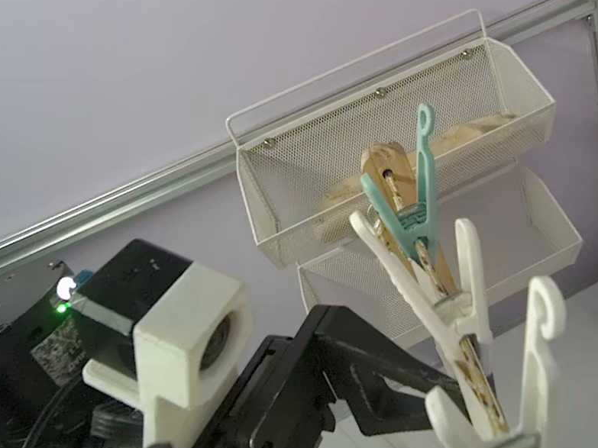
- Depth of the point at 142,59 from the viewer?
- 0.582 m
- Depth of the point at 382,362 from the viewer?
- 0.228 m
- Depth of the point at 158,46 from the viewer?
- 0.577 m
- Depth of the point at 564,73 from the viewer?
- 0.621 m
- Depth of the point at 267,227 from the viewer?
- 0.573 m
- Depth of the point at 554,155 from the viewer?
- 0.671 m
